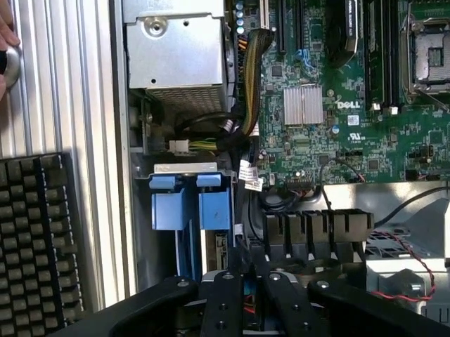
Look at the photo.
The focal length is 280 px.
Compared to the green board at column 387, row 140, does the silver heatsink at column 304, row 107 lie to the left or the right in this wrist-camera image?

left

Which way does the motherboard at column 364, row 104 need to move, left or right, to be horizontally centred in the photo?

left

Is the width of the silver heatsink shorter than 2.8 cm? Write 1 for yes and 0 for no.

0

